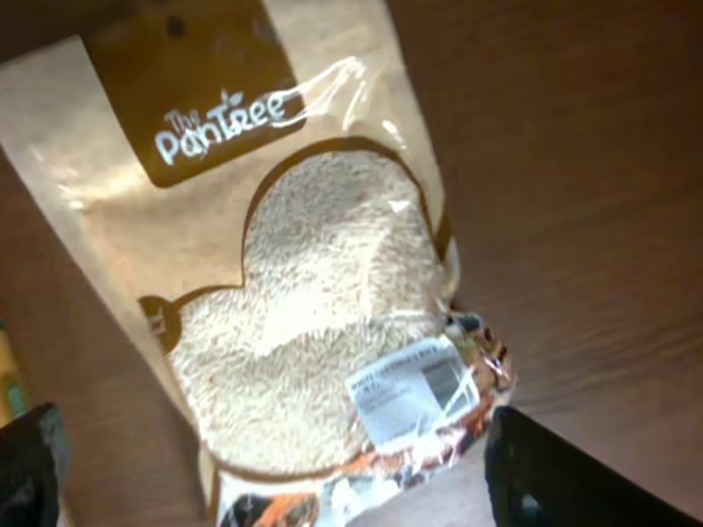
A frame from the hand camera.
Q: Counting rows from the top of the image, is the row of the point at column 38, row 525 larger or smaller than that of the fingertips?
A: larger
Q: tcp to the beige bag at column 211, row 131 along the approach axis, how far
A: 13.2 cm
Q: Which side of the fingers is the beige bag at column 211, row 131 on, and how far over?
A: left by 2.8 cm
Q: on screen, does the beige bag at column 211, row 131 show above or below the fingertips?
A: above
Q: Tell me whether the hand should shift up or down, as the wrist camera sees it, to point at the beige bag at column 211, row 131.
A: up
